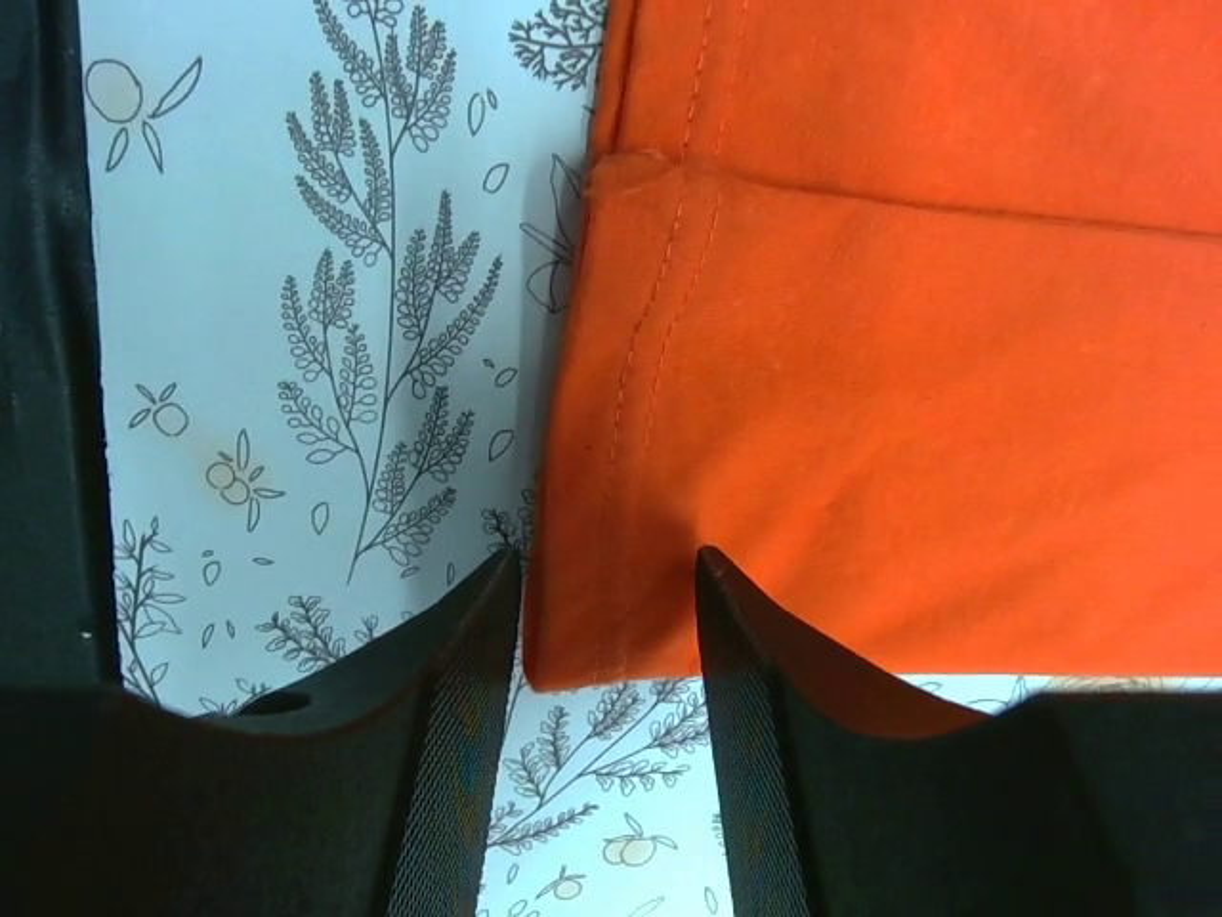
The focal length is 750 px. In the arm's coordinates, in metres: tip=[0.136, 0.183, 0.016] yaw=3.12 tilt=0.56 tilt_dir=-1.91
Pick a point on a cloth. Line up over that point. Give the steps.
Cloth: at (892, 339)
Spot straight below the gripper: (604, 563)
Offset right in the image ≈ 0.057 m
Offset up in the image ≈ 0.042 m
Image right, in the arm's axes = (cos(yaw), sin(yaw)) = (cos(3.12), sin(3.12)) = (-1.000, 0.022)
Image up, in the arm's axes = (-sin(yaw), cos(yaw)) = (-0.022, -1.000)
Move = offset right * image right + offset up * image up = 0.057 * (-1.000, 0.022) + 0.042 * (-0.022, -1.000) = (-0.058, -0.041) m
Goal = tip + move = (0.136, 0.183) + (-0.058, -0.041) = (0.078, 0.142) m
Length of the move = sqrt((-0.058)^2 + (-0.041)^2) = 0.071 m
Lined up before the move (within 0.02 m)? 0.071 >= 0.02, so no
